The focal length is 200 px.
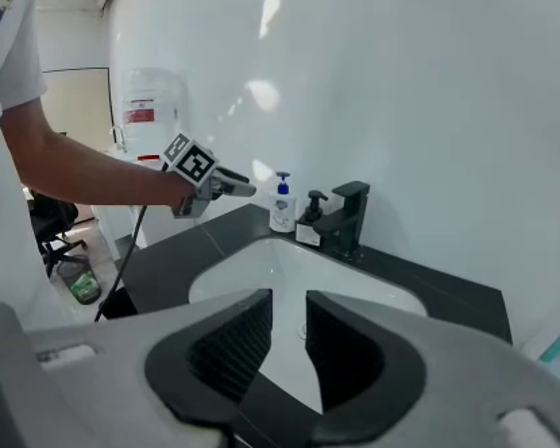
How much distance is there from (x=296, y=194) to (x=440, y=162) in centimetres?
40.0

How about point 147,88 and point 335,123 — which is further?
point 147,88

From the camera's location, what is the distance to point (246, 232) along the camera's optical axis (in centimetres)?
59.3

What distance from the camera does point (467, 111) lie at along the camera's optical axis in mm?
270

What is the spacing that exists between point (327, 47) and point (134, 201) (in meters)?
0.544

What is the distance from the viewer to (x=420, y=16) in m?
0.229

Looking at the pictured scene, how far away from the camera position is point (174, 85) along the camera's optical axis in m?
0.766

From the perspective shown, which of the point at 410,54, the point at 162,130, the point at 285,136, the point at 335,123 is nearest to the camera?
the point at 410,54

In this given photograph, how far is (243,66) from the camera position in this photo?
0.539 metres

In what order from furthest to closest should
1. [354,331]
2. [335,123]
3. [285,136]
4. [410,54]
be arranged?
[285,136]
[335,123]
[410,54]
[354,331]

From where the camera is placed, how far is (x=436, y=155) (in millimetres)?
346

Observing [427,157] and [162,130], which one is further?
[162,130]

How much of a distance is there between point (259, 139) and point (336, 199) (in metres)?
0.313

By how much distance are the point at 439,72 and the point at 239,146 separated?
0.631 m

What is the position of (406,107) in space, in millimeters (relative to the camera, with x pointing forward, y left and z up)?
(340, -271, 239)

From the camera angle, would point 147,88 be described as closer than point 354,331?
No

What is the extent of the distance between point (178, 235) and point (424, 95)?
2.307ft

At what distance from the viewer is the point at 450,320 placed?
0.312 metres

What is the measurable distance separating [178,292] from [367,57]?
2.122 feet

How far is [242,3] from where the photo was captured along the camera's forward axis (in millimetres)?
430

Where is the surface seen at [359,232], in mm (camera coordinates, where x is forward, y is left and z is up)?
(488, -196, -25)

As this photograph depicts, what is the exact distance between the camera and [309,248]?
53.3 cm

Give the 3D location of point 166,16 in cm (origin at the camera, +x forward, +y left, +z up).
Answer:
(67.3, 63.9, 107.1)
